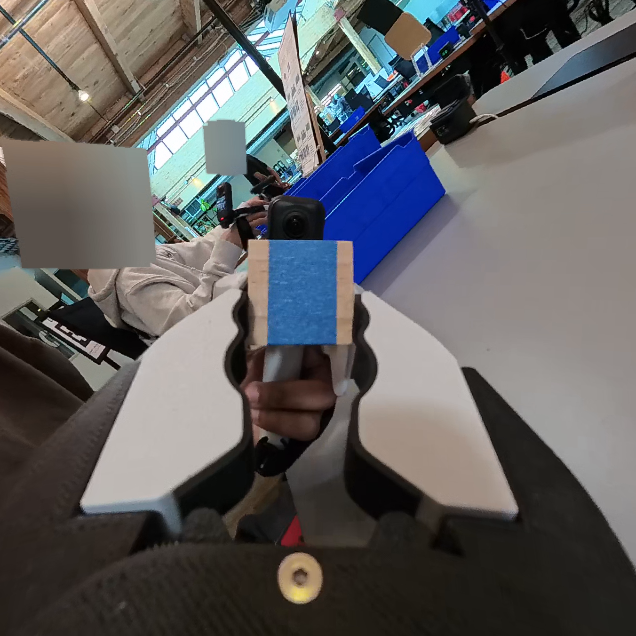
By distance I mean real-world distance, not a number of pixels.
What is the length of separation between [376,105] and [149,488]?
15.466ft

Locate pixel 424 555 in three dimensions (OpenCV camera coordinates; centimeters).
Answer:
(1.5, 3.3, 5.4)

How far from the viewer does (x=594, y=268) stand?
254 mm

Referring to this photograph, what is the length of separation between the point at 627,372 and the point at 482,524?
176 mm

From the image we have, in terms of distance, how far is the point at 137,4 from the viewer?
13.860 feet

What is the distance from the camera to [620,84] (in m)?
0.417

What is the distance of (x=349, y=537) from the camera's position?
0.767 ft

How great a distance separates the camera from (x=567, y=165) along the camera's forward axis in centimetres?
37.5

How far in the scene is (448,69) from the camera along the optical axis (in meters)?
2.449

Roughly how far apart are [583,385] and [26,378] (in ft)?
1.240

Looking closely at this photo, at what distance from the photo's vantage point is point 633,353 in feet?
0.638

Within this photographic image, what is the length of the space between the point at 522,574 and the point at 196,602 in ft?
0.150

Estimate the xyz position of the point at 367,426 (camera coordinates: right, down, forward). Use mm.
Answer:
(10, 22, 78)

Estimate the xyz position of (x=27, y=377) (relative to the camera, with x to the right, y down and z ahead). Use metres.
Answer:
(-0.231, 0.047, 0.291)

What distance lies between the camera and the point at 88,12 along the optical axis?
3.464 meters

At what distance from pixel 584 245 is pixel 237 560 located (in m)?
0.310

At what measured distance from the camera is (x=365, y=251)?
53.4 cm
